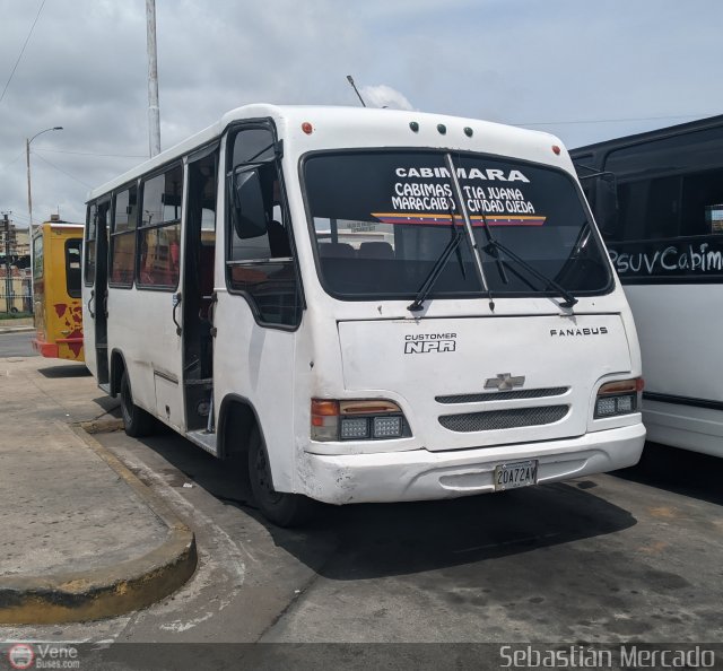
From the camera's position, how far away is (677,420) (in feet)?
21.0

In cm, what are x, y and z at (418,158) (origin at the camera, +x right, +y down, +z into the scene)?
(36, -113, 528)

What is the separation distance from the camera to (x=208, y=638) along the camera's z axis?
4055mm

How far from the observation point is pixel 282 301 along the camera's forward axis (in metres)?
5.05

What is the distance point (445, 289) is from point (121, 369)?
18.1 feet

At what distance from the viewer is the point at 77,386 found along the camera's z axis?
13.9 metres

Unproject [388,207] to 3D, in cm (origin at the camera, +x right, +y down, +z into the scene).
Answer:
(16, -79, 508)

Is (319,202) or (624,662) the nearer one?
(624,662)

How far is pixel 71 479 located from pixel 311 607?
2.82 meters

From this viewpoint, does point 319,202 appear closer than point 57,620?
No

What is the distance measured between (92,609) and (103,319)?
6.59 metres

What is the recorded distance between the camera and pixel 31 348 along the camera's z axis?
24.7 meters

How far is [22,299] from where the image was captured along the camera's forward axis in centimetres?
5762

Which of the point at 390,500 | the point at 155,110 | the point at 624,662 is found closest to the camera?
the point at 624,662

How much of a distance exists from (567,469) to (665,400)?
1854 millimetres

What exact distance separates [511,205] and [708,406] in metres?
2.21

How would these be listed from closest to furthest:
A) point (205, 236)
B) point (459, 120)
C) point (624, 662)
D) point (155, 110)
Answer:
point (624, 662) → point (459, 120) → point (205, 236) → point (155, 110)

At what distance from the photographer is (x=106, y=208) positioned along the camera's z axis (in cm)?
989

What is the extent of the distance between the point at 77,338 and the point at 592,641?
43.7ft

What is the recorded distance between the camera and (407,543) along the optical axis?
17.8 ft

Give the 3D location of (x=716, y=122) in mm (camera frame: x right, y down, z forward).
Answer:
(2641, -1583, 6141)

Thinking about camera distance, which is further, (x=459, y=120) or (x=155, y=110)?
(x=155, y=110)

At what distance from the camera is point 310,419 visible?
4602 mm
